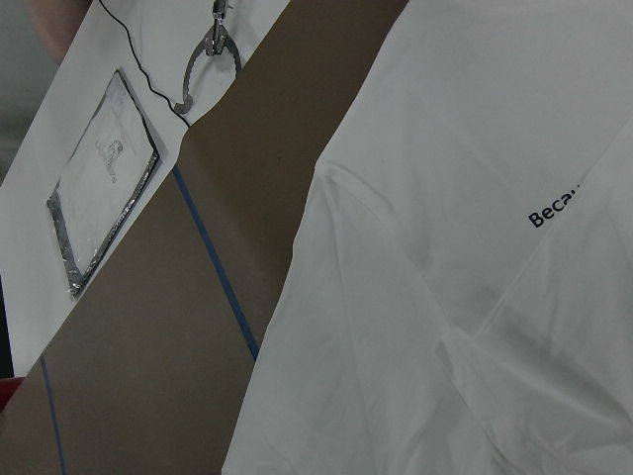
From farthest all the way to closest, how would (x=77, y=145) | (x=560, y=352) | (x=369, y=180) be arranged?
(x=77, y=145) > (x=369, y=180) > (x=560, y=352)

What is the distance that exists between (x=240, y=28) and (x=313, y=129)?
336mm

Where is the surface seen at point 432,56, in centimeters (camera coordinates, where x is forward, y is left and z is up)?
(32.7, -8.2, 12.8)

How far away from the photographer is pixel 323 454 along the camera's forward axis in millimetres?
344

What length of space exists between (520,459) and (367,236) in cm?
17.1

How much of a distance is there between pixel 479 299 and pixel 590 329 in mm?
62

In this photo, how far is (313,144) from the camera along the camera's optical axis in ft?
1.283

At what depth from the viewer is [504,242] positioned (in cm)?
28.0

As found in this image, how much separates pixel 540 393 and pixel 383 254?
132mm

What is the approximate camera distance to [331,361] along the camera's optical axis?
0.350 metres

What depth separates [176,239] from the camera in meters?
0.503

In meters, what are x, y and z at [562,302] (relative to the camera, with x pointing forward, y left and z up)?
(0.255, -0.136, -0.037)

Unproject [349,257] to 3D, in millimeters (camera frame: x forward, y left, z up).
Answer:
(351, -24, -17)

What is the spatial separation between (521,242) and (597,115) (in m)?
0.082

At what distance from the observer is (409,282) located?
316 mm

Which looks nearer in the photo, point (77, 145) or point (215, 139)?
point (215, 139)

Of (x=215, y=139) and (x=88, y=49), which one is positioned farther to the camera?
(x=88, y=49)

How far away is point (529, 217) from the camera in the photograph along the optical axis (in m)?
0.272

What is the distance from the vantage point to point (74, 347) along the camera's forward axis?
2.058 feet

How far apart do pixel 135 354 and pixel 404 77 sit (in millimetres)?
417

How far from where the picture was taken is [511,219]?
10.97 inches

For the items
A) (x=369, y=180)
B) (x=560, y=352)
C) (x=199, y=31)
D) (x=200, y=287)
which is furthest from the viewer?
(x=199, y=31)
